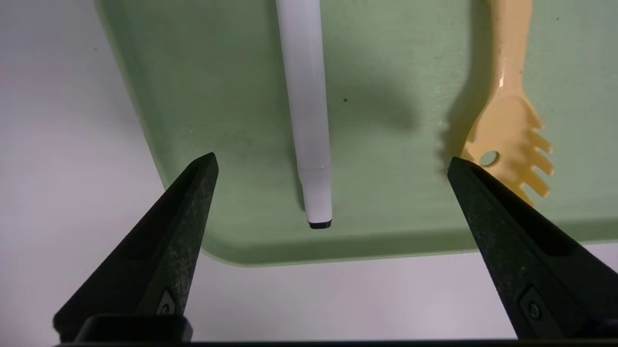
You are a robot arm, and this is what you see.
Question: closer one? point [301, 190] / point [456, 98]
(A) point [456, 98] (B) point [301, 190]
Answer: A

Question: Please report the distance between the lens and point [584, 298].
(A) 26.7 inches (B) 2.6 inches (C) 5.6 inches (D) 12.2 inches
Answer: B

Question: Guess how far point [555, 158] is from the lens.
(A) 6.1 inches (B) 10.6 inches (C) 3.5 inches (D) 18.6 inches
Answer: A

Question: With point [378, 50] as zero, what's the depth of point [330, 320]?
(A) 3.5 inches (B) 5.9 inches
Answer: A

